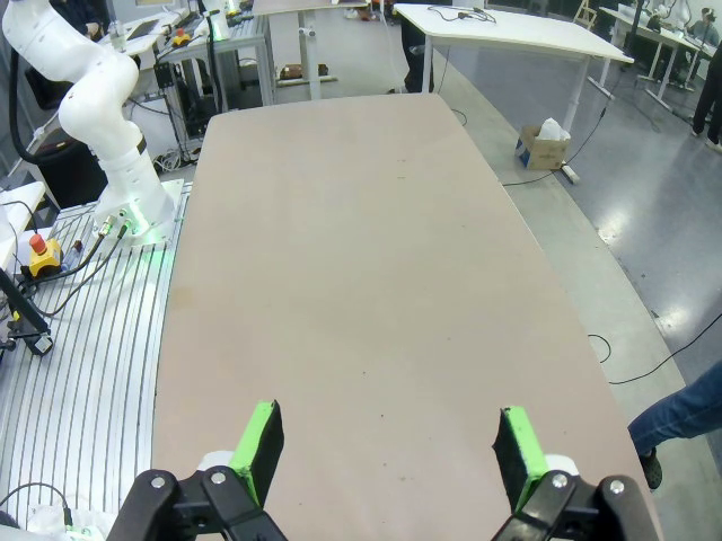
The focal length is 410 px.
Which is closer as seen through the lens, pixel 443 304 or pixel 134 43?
pixel 443 304

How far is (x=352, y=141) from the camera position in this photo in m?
0.84

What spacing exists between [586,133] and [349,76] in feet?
6.85

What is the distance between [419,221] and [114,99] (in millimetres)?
634

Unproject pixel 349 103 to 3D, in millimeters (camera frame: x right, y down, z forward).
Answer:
(-30, -463, 968)

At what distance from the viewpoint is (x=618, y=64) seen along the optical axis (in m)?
4.14

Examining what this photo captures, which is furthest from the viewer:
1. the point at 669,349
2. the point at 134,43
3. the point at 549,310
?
the point at 134,43

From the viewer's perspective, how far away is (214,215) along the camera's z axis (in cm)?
69.8

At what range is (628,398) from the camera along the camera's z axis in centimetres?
139.2

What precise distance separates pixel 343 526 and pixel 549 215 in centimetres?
209.8

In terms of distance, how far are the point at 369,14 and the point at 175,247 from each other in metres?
5.43

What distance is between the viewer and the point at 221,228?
67.6cm

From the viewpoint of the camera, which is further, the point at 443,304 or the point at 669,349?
the point at 669,349

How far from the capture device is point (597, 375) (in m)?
0.48

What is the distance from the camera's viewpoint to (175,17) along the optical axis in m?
2.30

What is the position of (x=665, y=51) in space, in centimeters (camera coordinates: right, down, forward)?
(400.9, -305.6, 357.9)

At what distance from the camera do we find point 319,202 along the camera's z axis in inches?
27.99

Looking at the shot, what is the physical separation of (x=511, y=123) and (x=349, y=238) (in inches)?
103.20

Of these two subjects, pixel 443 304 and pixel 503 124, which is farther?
pixel 503 124

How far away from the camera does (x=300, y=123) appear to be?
901 mm

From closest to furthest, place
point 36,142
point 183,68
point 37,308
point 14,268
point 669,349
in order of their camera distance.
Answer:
1. point 37,308
2. point 14,268
3. point 669,349
4. point 183,68
5. point 36,142

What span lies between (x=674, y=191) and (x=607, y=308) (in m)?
1.54

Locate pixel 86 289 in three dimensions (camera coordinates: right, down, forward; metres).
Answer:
(-0.623, 0.014, 0.770)
